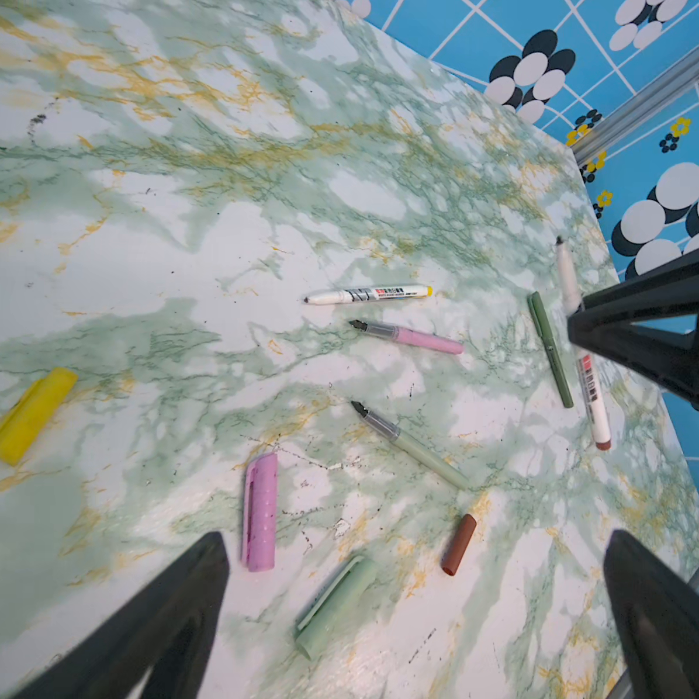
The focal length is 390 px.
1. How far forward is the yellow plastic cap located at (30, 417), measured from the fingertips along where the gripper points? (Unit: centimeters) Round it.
Roughly 8 centimetres.
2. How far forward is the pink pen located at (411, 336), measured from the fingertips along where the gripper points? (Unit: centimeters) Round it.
Roughly 24 centimetres.
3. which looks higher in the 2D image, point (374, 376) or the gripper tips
Point (374, 376).
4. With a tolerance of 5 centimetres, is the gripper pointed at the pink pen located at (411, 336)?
No.
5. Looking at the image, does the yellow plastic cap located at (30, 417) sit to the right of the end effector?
No.
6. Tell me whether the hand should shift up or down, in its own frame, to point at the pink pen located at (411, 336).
Down.
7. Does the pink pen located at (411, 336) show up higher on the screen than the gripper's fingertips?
Yes.
